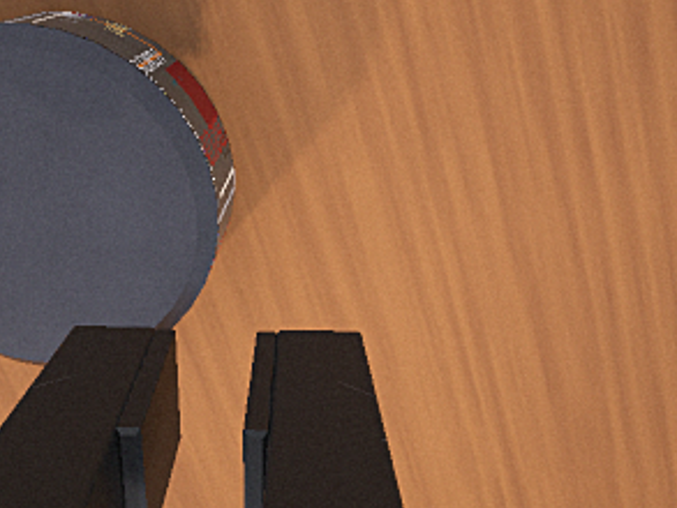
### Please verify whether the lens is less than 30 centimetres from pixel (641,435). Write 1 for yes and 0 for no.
1

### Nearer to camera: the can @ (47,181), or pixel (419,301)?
can @ (47,181)

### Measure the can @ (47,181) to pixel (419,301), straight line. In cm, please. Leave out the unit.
10.5

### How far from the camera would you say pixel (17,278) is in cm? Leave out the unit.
16.7

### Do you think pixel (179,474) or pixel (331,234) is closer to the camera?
pixel (331,234)

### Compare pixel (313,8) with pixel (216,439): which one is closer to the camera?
pixel (313,8)

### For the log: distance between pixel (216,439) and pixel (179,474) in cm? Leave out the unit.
1.9

